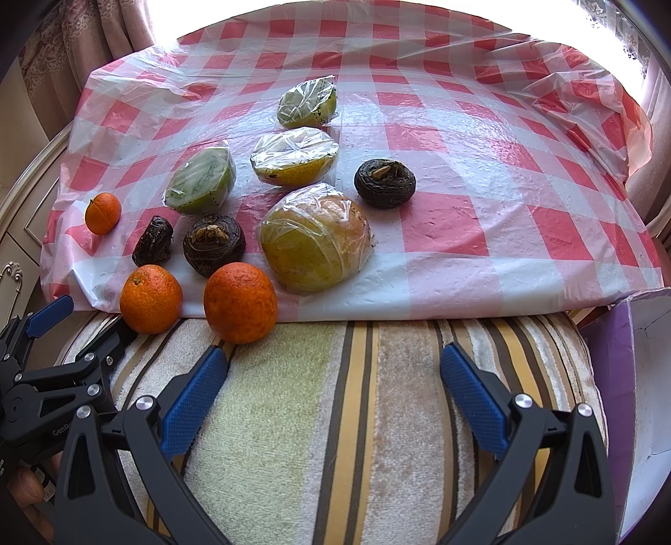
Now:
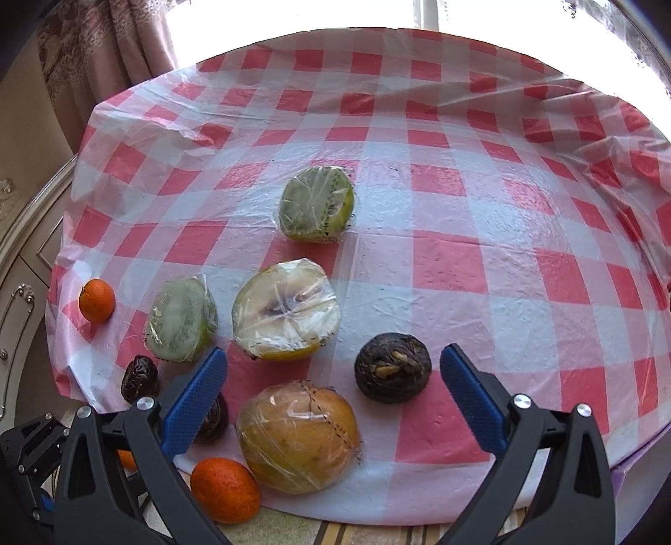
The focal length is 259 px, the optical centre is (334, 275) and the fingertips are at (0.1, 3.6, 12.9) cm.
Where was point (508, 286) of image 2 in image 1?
[466, 152]
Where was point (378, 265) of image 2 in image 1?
[360, 140]
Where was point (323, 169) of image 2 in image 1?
[311, 81]
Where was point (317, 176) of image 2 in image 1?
[307, 86]
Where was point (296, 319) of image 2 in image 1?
[305, 150]
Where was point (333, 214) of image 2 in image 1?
[324, 100]
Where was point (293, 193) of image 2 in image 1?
[288, 99]
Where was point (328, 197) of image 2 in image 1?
[318, 94]
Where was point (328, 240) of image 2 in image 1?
[320, 120]
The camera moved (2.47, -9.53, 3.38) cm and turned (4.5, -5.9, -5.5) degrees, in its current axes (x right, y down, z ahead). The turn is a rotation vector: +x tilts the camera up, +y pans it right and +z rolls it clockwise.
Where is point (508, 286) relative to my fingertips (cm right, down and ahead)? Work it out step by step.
In image 1: (466, 152)
Lens distortion: too large to triangulate
Estimated depth ≈ 16.0 cm
Right of the camera ≈ 12.9 cm
Down from the camera ≈ 0.8 cm
Offset = (right, down, depth) − fingertips = (12.9, 0.8, 16.0) − (0.1, 3.6, 12.9) = (12.8, -2.8, 3.1) cm
Would the fingertips close on that exact spot? no
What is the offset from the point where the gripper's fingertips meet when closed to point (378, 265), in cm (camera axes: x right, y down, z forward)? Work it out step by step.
In image 1: (360, 140)
Lens distortion: too large to triangulate
Estimated depth ≈ 18.4 cm
Right of the camera = (x − centre x) × depth / focal length = (378 − 334) × 18.4 / 259 = 3.1 cm
Down from the camera = (y − centre y) × depth / focal length = (265 − 275) × 18.4 / 259 = -0.7 cm
Offset = (right, down, depth) − fingertips = (3.1, -0.7, 18.4) − (0.1, 3.6, 12.9) = (3.0, -4.3, 5.5) cm
Would the fingertips close on that exact spot? no
